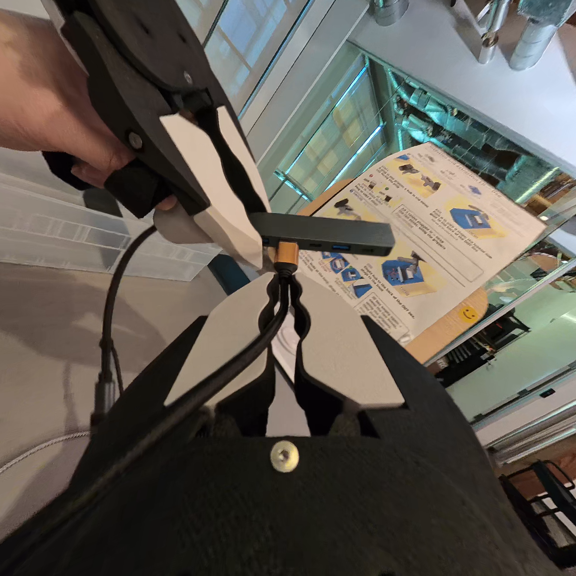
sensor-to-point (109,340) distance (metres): 0.2
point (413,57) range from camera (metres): 2.4
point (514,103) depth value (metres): 2.0
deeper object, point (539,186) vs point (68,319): point (539,186)
